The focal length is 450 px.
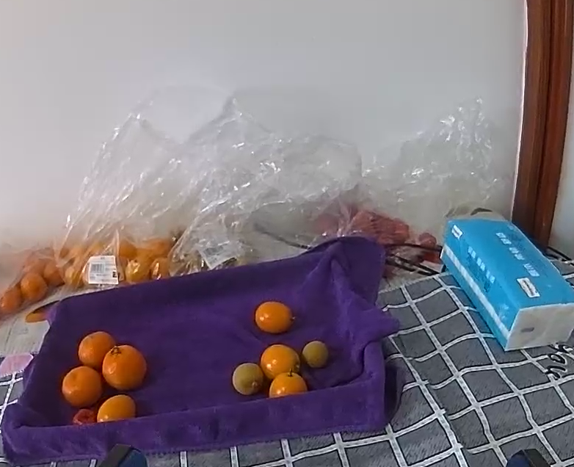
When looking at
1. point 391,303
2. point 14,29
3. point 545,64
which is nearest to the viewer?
point 391,303

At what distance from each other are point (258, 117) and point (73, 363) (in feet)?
1.27

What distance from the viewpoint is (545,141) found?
2.019ft

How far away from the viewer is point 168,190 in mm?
576

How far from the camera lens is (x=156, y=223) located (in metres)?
0.58

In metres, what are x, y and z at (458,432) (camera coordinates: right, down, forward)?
(0.133, 0.150, 0.307)

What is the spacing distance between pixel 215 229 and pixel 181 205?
0.243ft

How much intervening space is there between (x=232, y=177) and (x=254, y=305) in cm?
15.1

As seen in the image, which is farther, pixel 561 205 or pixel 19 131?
pixel 561 205

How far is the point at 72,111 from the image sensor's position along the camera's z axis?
575 millimetres

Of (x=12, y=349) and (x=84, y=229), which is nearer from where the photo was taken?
(x=12, y=349)

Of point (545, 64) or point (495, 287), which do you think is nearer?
point (495, 287)

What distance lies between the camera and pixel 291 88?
59.9 centimetres

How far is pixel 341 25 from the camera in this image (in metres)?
0.57

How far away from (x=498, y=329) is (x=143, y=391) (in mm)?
344

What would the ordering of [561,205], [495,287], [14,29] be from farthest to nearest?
[561,205]
[14,29]
[495,287]

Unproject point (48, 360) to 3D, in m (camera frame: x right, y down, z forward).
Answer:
(-0.251, 0.118, 0.409)

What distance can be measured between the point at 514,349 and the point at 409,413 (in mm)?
134

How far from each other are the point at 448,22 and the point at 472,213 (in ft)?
0.96

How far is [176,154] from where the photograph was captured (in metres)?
0.56

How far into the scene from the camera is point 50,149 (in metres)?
0.59

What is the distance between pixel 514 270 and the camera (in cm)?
39.6

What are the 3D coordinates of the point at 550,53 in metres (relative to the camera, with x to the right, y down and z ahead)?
(0.374, -0.287, 0.552)
